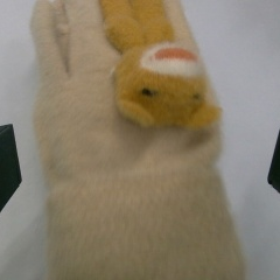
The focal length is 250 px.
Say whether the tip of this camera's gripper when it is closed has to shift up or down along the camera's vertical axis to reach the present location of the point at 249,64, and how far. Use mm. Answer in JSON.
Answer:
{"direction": "up", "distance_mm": 49}

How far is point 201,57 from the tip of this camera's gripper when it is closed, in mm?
103

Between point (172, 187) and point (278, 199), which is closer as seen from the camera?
point (172, 187)

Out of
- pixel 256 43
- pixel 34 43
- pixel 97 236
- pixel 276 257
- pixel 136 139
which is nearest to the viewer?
pixel 97 236

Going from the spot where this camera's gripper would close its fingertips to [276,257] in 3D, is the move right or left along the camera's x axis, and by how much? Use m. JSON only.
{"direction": "right", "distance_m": 0.072}

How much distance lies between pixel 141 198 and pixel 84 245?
2.3 centimetres

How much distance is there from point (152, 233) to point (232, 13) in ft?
0.64

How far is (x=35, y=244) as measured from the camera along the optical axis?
0.12 metres

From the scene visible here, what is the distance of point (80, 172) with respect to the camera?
85 mm

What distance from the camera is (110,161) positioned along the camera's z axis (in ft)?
0.30

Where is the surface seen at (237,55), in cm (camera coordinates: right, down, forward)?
(7.0, -6.2, 18.7)

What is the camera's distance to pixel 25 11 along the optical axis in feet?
0.60

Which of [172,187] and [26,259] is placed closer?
[172,187]

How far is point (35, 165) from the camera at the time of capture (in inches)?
5.47

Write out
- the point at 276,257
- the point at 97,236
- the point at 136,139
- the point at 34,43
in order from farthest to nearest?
the point at 34,43
the point at 276,257
the point at 136,139
the point at 97,236

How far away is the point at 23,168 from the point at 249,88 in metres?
0.15

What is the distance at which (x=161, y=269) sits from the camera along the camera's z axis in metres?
0.08

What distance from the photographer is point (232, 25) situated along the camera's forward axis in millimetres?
200

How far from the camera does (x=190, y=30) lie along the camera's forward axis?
0.623 ft

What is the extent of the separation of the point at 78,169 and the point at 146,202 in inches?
1.00

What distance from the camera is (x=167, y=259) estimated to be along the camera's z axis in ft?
0.25

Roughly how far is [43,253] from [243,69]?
0.561ft

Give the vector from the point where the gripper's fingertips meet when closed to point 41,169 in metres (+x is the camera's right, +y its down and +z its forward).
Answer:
(-0.055, 0.021, 0.031)

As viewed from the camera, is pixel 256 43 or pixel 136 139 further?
pixel 256 43

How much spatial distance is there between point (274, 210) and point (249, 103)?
0.07m

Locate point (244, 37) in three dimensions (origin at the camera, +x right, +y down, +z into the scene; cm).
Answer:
(7.9, -7.8, 19.5)

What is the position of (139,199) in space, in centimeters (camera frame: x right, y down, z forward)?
(0.0, 2.0, 8.3)
